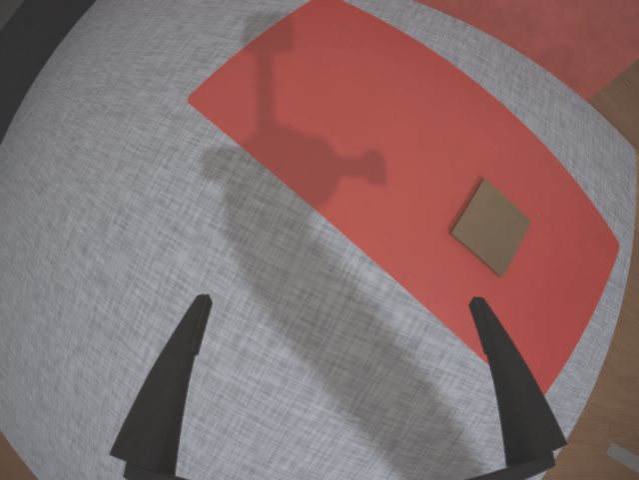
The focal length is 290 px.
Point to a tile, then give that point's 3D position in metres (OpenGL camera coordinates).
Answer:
(491, 228), at (0.164, 0.011, -0.242)

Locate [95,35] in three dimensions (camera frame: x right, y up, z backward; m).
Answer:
(-0.418, 0.381, -0.325)

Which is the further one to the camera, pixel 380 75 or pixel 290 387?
pixel 380 75

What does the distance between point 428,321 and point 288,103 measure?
0.254m

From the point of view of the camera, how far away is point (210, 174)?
0.271 meters

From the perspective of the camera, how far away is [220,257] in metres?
0.259

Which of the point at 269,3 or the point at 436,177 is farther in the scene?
the point at 269,3

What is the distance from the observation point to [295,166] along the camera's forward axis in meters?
0.267

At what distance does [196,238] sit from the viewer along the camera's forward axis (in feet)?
0.863

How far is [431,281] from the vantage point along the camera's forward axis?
0.810 feet

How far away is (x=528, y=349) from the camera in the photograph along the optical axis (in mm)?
232

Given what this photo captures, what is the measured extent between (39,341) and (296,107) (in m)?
0.474

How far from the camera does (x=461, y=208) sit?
9.99 inches

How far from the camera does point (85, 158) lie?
28.6 centimetres

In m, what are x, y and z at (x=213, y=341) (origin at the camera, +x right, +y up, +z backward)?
(-0.101, -0.096, -0.250)

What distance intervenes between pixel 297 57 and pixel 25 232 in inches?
18.54

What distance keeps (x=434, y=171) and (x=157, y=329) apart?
12.55 inches
